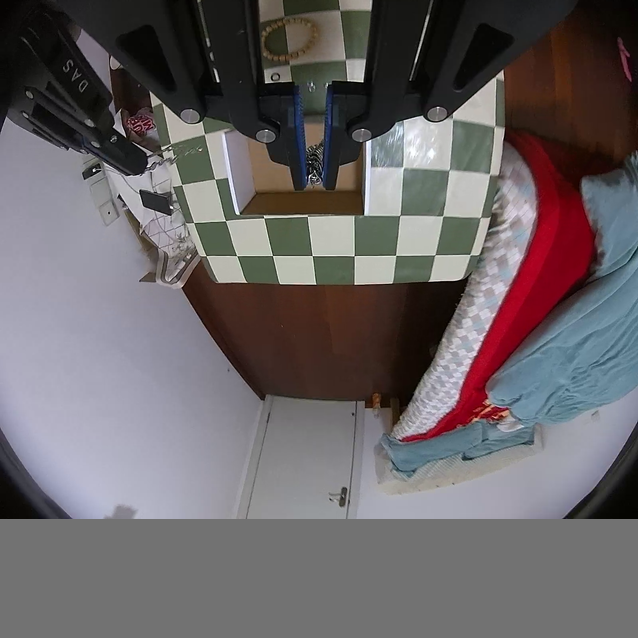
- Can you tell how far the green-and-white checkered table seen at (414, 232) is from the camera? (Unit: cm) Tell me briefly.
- The depth is 38 cm.
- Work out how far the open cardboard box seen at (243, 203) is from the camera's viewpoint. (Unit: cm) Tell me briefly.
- That's 34 cm.
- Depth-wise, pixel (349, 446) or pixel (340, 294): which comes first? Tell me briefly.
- Going with pixel (340, 294).
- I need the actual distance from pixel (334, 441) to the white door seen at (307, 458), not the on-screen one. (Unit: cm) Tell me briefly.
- I'd say 28 cm.
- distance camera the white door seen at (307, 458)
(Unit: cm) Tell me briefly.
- Looks like 145 cm.
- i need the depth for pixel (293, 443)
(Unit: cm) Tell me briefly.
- Depth: 157 cm.
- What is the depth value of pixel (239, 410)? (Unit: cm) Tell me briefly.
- About 153 cm.
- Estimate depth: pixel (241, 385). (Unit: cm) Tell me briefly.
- Somewhere near 162 cm.
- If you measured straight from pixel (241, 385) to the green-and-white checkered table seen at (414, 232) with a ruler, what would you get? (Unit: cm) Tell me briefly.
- Straight line: 181 cm.
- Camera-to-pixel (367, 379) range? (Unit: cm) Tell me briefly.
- I'd say 159 cm.
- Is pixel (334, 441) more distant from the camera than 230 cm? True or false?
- false
